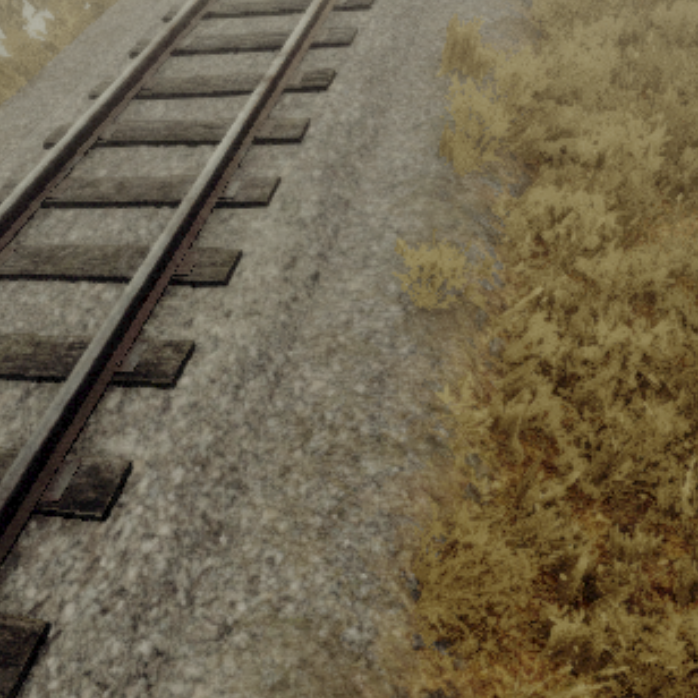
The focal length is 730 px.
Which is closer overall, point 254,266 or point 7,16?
point 254,266

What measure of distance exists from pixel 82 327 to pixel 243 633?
2627mm

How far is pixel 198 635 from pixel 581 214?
4.05 metres

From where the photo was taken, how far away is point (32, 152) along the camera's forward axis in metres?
7.17

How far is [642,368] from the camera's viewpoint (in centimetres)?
434

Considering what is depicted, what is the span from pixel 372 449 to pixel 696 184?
4.09 m

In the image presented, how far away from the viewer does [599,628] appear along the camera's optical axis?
3.05 metres

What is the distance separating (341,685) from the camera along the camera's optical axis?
119 inches

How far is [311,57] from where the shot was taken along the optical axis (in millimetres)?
7934

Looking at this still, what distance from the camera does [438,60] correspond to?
311 inches

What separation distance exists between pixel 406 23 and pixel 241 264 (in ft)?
14.8

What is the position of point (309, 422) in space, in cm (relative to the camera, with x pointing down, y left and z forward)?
(46, 23, 426)

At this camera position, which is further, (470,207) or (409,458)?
(470,207)

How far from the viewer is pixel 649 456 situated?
393 cm

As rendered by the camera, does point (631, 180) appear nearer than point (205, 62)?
Yes

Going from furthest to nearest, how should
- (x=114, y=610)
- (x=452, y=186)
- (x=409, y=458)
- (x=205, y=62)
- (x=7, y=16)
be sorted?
(x=7, y=16), (x=205, y=62), (x=452, y=186), (x=409, y=458), (x=114, y=610)

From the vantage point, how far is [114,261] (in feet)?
17.9

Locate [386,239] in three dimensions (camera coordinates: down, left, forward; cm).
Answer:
(-76, -28, 560)

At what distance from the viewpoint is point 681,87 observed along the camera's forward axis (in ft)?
23.4

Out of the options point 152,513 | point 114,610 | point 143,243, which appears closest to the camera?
point 114,610

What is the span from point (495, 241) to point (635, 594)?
296 centimetres

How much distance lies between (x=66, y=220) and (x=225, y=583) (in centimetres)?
378

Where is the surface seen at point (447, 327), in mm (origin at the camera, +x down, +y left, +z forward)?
(-103, -648, 4862)
